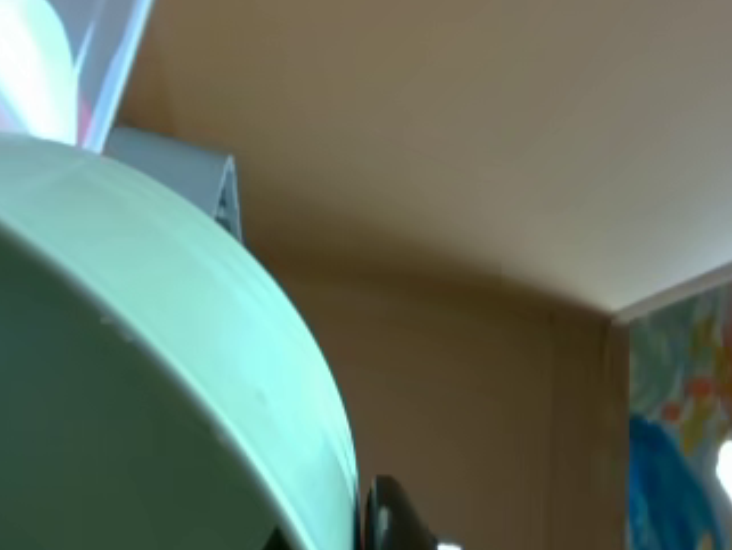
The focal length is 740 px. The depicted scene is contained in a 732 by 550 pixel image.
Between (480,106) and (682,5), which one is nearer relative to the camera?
(682,5)

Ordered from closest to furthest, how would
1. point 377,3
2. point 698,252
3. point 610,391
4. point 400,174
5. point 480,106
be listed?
point 377,3, point 480,106, point 400,174, point 698,252, point 610,391

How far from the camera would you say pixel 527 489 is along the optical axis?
1.217 m

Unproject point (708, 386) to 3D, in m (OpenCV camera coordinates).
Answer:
(0.876, 0.285, 1.911)

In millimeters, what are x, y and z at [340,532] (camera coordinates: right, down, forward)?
(-3, 26, 75)

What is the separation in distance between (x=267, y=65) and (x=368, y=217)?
13.04 inches

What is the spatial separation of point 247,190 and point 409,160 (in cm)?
24.9

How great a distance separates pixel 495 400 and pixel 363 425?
0.740ft

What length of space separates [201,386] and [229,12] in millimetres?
627

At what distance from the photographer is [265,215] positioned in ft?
3.421

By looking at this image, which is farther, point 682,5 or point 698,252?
point 698,252

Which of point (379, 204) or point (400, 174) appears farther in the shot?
point (379, 204)

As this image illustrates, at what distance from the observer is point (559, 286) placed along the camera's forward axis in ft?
3.683

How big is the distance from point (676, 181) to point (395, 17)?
0.374 meters

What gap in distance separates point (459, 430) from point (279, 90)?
2.288 ft

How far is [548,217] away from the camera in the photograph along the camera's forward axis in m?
0.916

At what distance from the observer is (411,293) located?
123.2cm

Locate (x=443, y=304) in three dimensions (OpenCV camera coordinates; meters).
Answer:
(0.131, 0.049, 1.263)

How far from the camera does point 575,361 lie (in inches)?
49.29

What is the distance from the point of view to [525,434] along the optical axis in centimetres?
123.7

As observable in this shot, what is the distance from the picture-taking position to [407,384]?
123.4 centimetres

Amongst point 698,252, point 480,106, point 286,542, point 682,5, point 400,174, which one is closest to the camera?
point 286,542

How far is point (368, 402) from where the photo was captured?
121.9 centimetres
